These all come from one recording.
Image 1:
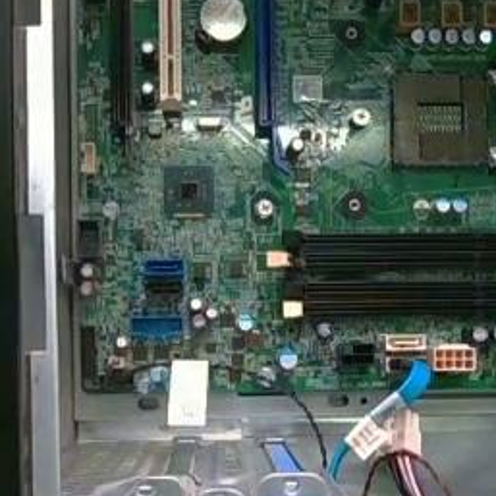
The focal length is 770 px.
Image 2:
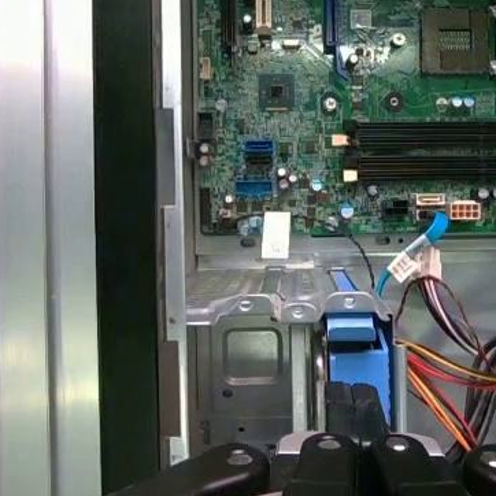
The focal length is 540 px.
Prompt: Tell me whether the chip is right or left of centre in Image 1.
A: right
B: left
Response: A: right

